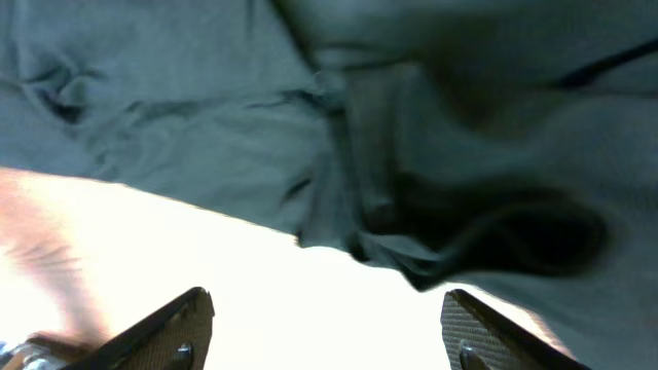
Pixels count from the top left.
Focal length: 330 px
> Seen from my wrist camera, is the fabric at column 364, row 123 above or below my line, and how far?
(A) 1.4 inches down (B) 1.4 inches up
B
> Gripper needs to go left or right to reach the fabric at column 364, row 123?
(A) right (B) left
A
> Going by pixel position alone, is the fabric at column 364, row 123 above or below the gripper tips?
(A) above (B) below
A
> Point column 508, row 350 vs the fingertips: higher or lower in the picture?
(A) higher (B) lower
B
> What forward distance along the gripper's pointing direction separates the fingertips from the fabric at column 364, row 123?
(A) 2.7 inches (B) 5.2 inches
A
